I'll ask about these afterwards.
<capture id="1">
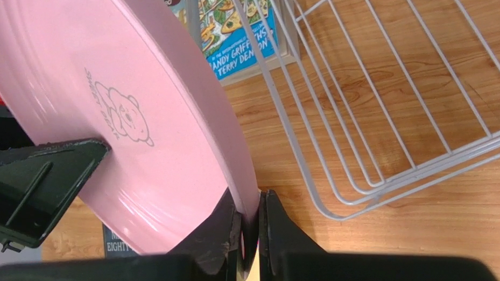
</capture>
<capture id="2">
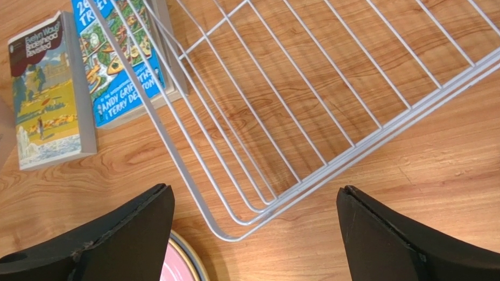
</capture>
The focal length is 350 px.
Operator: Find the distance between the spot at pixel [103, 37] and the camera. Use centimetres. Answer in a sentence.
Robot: The spot at pixel [103, 37] sits 44.7 cm from the camera.
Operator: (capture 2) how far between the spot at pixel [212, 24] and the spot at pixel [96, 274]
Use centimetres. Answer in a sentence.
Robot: The 3D distance between the spot at pixel [212, 24] and the spot at pixel [96, 274] comes to 37.3 cm.
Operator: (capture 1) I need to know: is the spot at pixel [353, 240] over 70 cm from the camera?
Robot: No.
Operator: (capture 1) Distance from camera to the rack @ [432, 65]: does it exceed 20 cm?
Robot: Yes.
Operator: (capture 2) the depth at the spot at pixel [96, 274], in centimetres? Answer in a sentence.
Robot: The estimated depth of the spot at pixel [96, 274] from the camera is 8.0 cm.
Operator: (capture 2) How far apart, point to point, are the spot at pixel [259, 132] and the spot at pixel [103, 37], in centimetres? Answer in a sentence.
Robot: A straight line from the spot at pixel [259, 132] to the spot at pixel [103, 37] would be 24.2 cm long.
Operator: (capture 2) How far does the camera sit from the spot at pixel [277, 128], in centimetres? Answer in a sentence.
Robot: From the lens, the spot at pixel [277, 128] is about 37.3 cm away.
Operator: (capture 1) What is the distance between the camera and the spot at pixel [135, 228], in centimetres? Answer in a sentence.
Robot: The spot at pixel [135, 228] is at a depth of 23.0 cm.
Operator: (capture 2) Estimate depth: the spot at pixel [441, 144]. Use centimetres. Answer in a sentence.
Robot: Seen from the camera, the spot at pixel [441, 144] lies at a depth of 31.1 cm.
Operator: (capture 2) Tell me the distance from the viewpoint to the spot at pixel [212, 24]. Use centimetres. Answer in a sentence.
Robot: The spot at pixel [212, 24] sits 41.4 cm from the camera.
